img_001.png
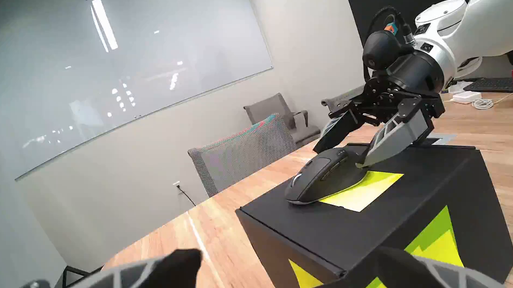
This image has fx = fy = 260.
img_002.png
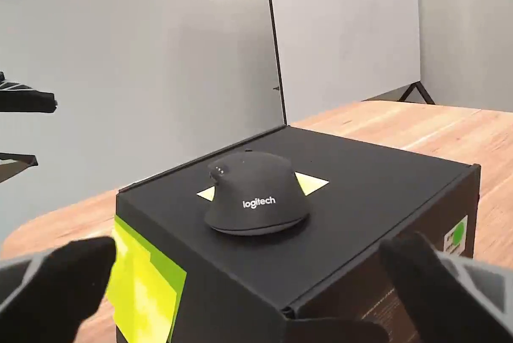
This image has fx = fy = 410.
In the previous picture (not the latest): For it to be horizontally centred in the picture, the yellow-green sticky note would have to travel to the left.
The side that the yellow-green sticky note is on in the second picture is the left.
